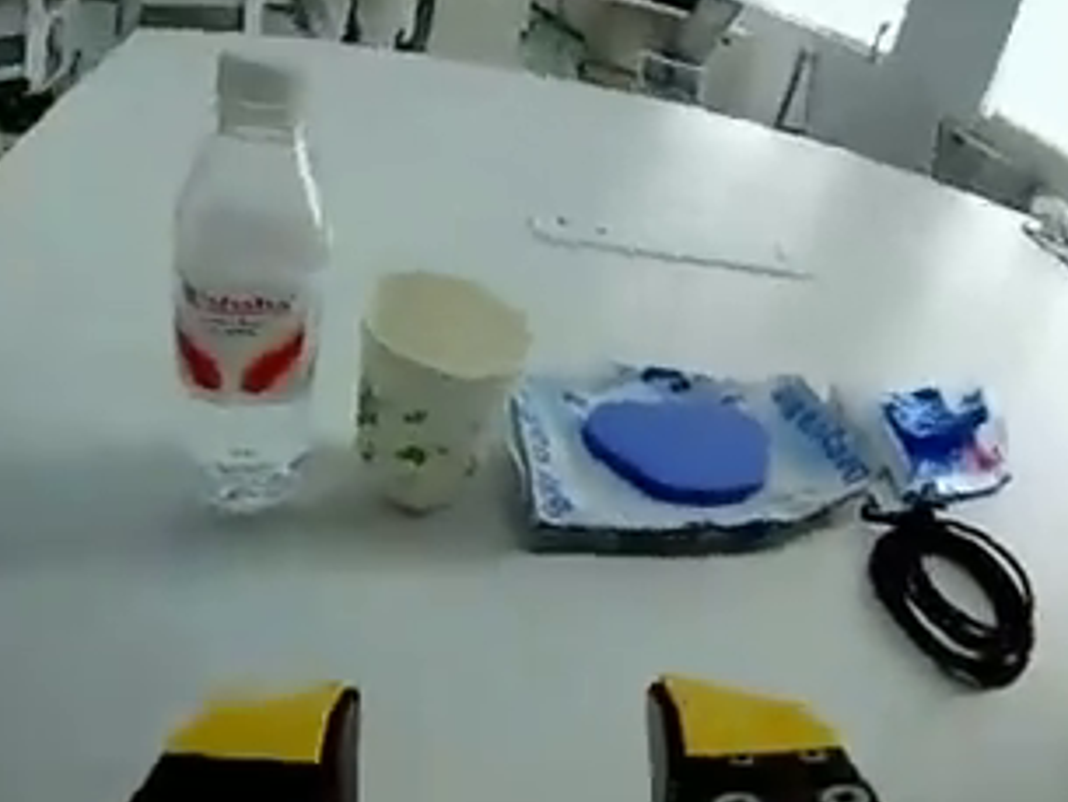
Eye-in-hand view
* **width of the paper cup:** 56 millimetres
* **farther from lens, the blue disc or the paper cup:** The blue disc
* **the paper cup long side:** 100 millimetres
* **Distance (the blue disc at pixel x=674, y=450, the small blue packet at pixel x=940, y=436):** 217 millimetres
* **the white table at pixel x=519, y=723 depth (from camera):** 238 millimetres
